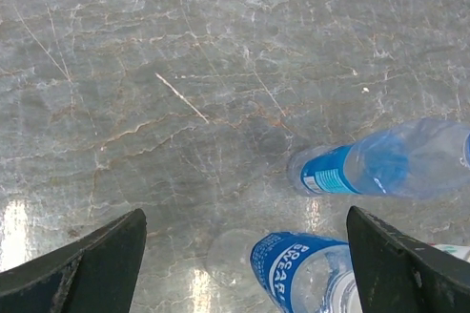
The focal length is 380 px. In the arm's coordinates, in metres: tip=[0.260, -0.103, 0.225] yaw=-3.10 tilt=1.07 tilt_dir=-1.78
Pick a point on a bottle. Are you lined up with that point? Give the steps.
Bottle: pixel (427, 157)
Going straight down, the gripper lands at: (153, 221)
Offset right in the picture ~ 0.150 m
Offset up in the picture ~ 0.041 m
Picture right, in the arm's axes = (cos(yaw), sin(yaw)) = (cos(-3.10), sin(-3.10)) = (-0.999, -0.042)
Picture up, in the arm's axes = (-sin(yaw), cos(yaw)) = (0.042, -0.999)
Move = offset right * picture right + offset up * picture up = 0.150 * (-0.999, -0.042) + 0.041 * (0.042, -0.999) = (-0.148, -0.047) m
New position = tip + move = (0.260, -0.103) + (-0.148, -0.047) = (0.112, -0.150) m
Length of the move = sqrt((-0.148)**2 + (-0.047)**2) = 0.155 m
Lined up (within 0.02 m)? 0.155 >= 0.02, so no
